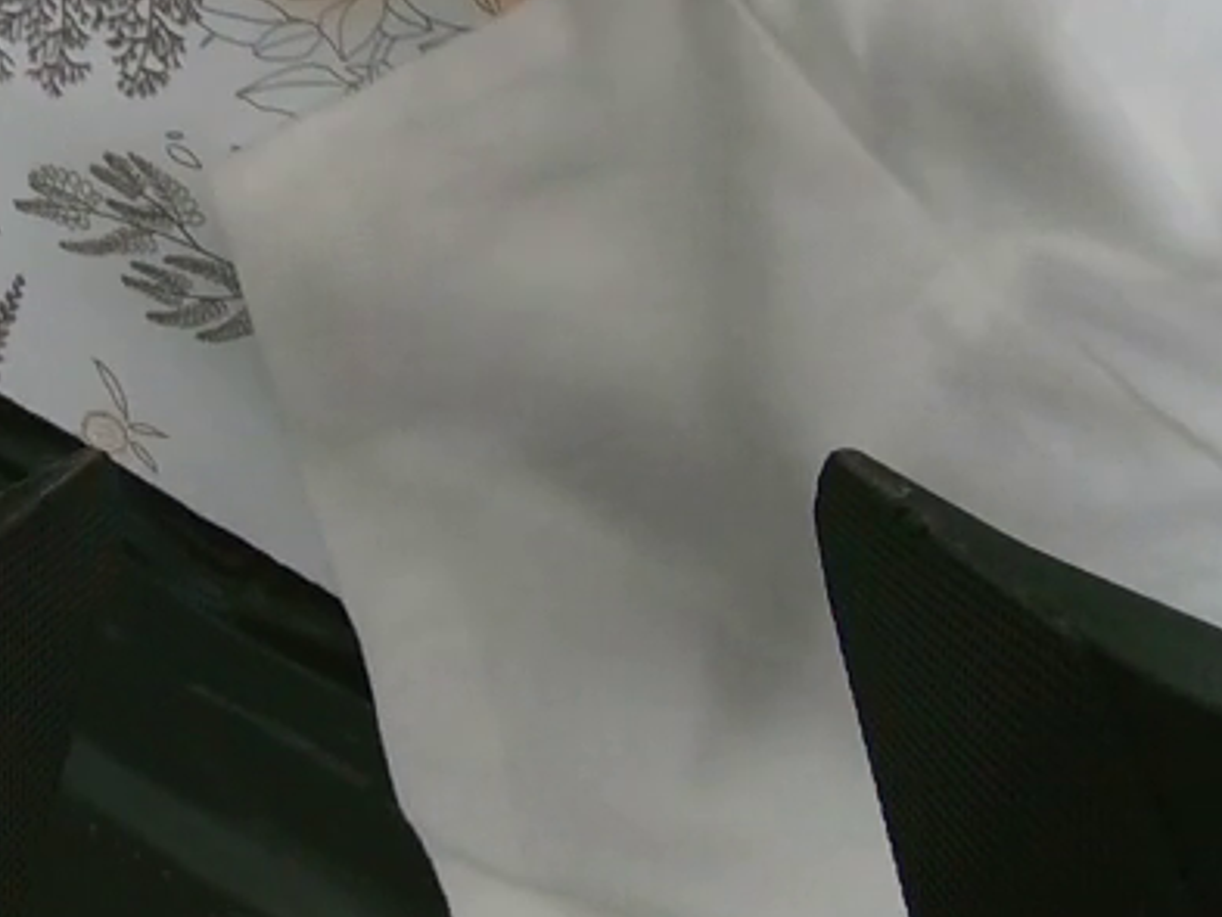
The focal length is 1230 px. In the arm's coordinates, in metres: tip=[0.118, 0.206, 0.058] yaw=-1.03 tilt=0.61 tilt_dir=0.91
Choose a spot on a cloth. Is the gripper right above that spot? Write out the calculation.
Cloth: at (990, 125)
Going straight down, the gripper lands at: (540, 360)
Offset right in the image ~ 0.061 m
Offset up in the image ~ 0.040 m
Image right, in the arm's axes = (cos(yaw), sin(yaw)) = (cos(-1.03), sin(-1.03)) = (0.515, -0.857)
Image up, in the arm's axes = (-sin(yaw), cos(yaw)) = (0.857, 0.515)
Move = offset right * image right + offset up * image up = 0.061 * (0.515, -0.857) + 0.040 * (0.857, 0.515) = (0.066, -0.032) m
Target = tip + move = (0.118, 0.206) + (0.066, -0.032) = (0.184, 0.174) m
Length of the move = sqrt(0.066**2 + (-0.032)**2) = 0.073 m
Lined up (within 0.02 m)? 0.073 >= 0.02, so no
